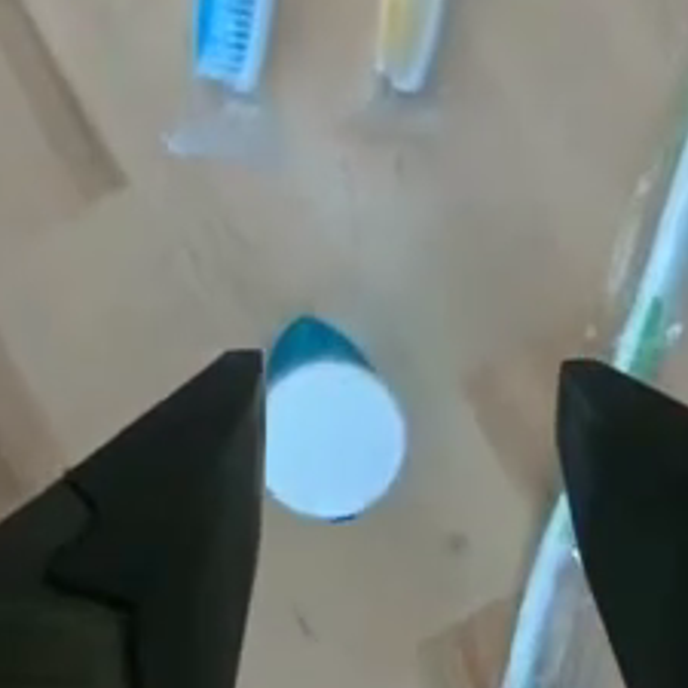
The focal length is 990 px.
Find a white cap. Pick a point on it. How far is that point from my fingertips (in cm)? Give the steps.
Where the fingertips would meet: pixel (415, 398), depth ≈ 11.0 cm
White cap: pixel (337, 438), depth ≈ 17.3 cm
Ahead = object depth - fingertip depth = 17.3 - 11.0 = 6.3 cm
Right of the fingertips ≈ -0.8 cm
Down from the fingertips ≈ 1.8 cm
Distance = √(ahead² + right² + down²) = √(6.3² + (-0.8)² + 1.8²) = 6.6 cm
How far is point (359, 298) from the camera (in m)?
0.252
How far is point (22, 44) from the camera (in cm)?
26.1
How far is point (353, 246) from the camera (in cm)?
25.5
